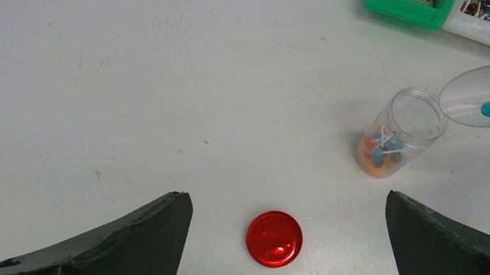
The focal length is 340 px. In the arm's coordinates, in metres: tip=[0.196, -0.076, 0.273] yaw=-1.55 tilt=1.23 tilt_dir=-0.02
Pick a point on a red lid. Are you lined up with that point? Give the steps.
Red lid: pixel (274, 238)
Going straight down, the gripper lands at: (261, 250)
Gap right in the picture ≈ 0.014 m
Gap up in the picture ≈ 0.014 m
Picture right, in the arm's axes = (cos(yaw), sin(yaw)) = (cos(-1.55), sin(-1.55)) = (0.021, -1.000)
Picture up, in the arm's axes = (-sin(yaw), cos(yaw)) = (1.000, 0.021)
Move = gap right * picture right + gap up * picture up = 0.014 * (0.021, -1.000) + 0.014 * (1.000, 0.021) = (0.014, -0.014) m
Goal = tip + move = (0.196, -0.076) + (0.014, -0.014) = (0.210, -0.090) m
Distance to move = sqrt(0.014^2 + (-0.014)^2) = 0.01980 m
Lined up (within 0.02 m)? 0.01980 < 0.02, so yes
